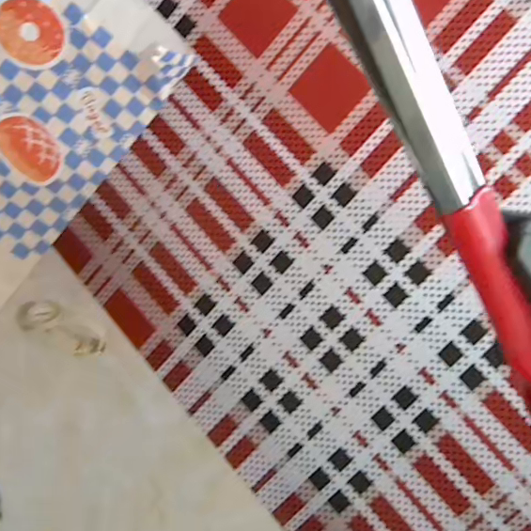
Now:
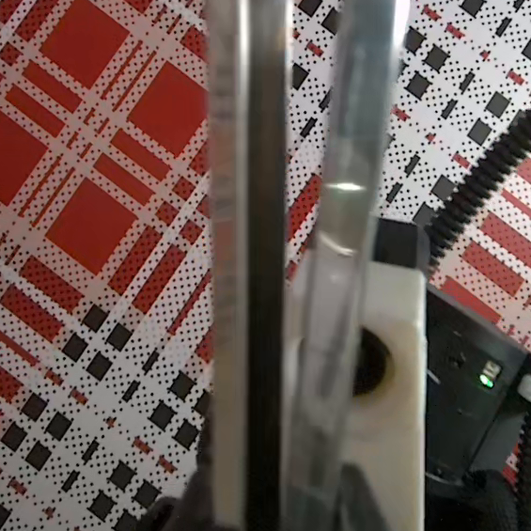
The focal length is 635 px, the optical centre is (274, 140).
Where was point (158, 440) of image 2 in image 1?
[368, 294]
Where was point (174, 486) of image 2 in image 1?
[378, 338]
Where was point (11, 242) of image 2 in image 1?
[258, 92]
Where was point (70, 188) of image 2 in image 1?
[314, 50]
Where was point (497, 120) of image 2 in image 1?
out of view
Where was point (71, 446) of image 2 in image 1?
[291, 282]
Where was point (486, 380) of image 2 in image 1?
moved
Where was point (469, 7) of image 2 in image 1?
out of view
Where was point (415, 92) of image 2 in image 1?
out of view
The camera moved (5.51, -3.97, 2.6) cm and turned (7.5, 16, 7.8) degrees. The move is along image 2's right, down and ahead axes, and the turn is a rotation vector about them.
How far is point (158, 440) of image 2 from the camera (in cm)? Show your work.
Same point in image 1: (368, 294)
Lens distortion: small, but non-square pixels can throw off triangulation
Depth ≈ 63.5 cm
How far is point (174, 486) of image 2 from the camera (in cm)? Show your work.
Same point in image 1: (378, 338)
Lens distortion: small, but non-square pixels can throw off triangulation
Depth ≈ 63.2 cm
